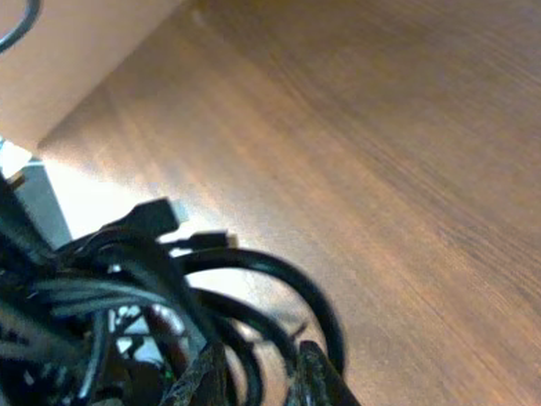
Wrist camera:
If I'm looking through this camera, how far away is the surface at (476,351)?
395 mm
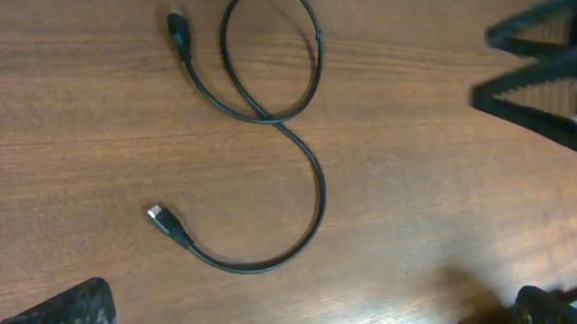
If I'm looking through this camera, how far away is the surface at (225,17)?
423 mm
